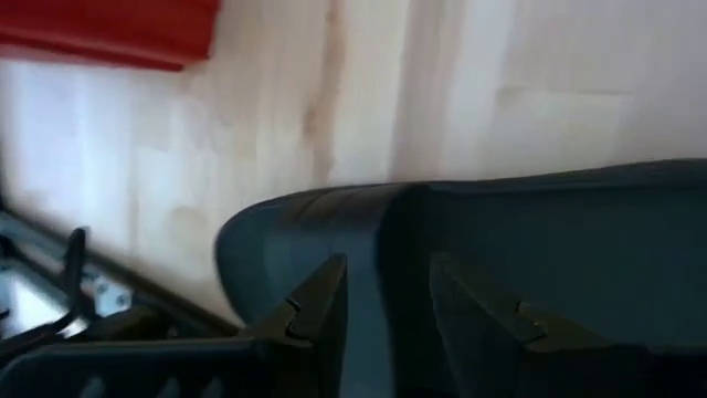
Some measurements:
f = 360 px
How far into the scene is the black slide, counting from the camera?
A) 0.087 metres B) 0.137 metres
B

How far left or right of the fingertips is the black slide?
A) left by 0.079 metres B) right by 0.079 metres
B

